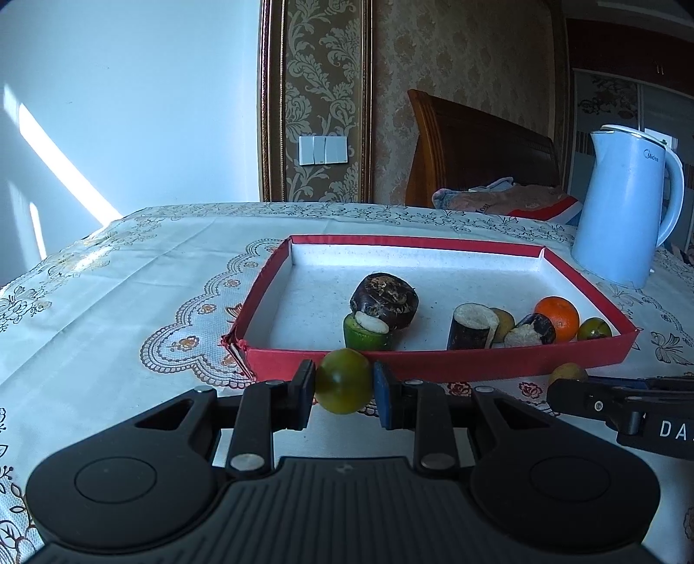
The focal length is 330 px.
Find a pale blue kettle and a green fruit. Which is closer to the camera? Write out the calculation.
Pale blue kettle: at (620, 231), depth ≈ 33.4 cm
Green fruit: at (343, 375), depth ≈ 14.6 cm
Comparison: 14.6 < 33.4
Closer to the camera: green fruit
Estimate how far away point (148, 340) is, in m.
0.232
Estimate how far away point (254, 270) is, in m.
0.358
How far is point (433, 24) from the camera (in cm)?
104.8
